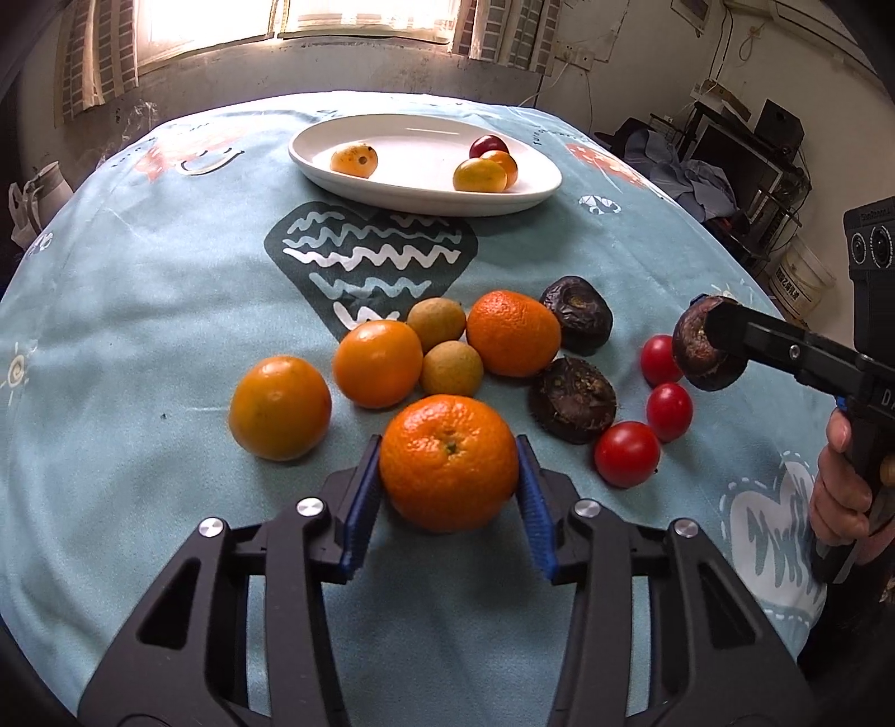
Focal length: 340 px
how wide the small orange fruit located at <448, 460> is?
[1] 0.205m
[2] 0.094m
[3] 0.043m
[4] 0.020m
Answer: 3
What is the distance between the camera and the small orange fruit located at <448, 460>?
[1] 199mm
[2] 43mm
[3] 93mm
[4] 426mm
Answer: 3
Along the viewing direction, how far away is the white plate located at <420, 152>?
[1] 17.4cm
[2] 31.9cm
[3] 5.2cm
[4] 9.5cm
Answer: 2
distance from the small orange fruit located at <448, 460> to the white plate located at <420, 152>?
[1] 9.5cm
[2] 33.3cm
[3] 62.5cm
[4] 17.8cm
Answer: 2
